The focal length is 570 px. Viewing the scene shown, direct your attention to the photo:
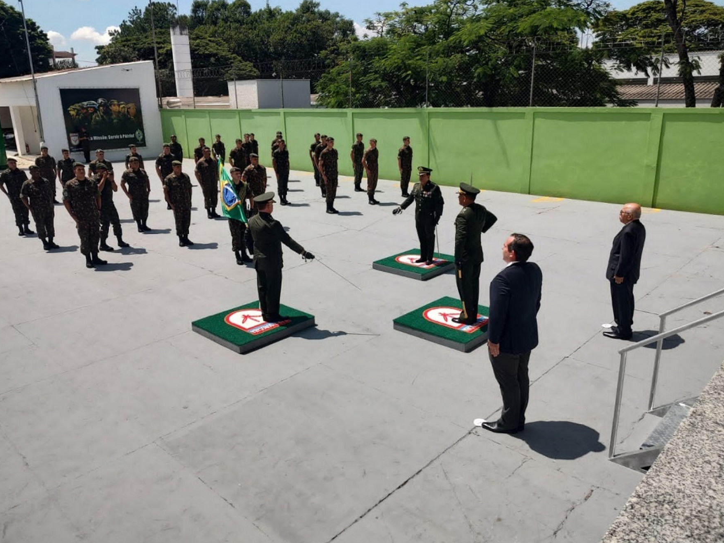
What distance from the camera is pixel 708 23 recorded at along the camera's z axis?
33159 millimetres

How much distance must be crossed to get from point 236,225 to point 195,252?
1.40 metres

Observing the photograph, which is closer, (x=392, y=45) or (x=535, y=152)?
(x=535, y=152)

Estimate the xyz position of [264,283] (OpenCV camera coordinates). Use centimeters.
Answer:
(-121, 15, 705)

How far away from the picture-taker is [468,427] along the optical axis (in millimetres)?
5101

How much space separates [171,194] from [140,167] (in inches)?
74.2

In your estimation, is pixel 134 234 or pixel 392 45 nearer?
pixel 134 234

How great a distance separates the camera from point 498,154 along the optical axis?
53.1 ft

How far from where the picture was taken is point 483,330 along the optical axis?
684 centimetres

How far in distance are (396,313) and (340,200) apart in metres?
8.48

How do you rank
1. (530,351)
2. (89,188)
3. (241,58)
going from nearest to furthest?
(530,351), (89,188), (241,58)

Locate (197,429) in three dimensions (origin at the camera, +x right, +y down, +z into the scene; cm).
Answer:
(-149, 143, 517)

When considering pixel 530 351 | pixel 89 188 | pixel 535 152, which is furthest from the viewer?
pixel 535 152

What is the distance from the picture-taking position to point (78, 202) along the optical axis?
973 centimetres

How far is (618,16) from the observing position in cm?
3000

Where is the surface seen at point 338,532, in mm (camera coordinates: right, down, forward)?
(-165, 1785, 3928)

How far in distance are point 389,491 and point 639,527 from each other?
204 centimetres

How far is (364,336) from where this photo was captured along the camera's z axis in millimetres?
7057

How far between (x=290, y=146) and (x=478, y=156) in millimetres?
8381

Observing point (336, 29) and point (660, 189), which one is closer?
point (660, 189)

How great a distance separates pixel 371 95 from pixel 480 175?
833 cm

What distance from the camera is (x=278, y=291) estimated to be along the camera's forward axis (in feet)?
23.5

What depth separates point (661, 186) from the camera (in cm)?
1364
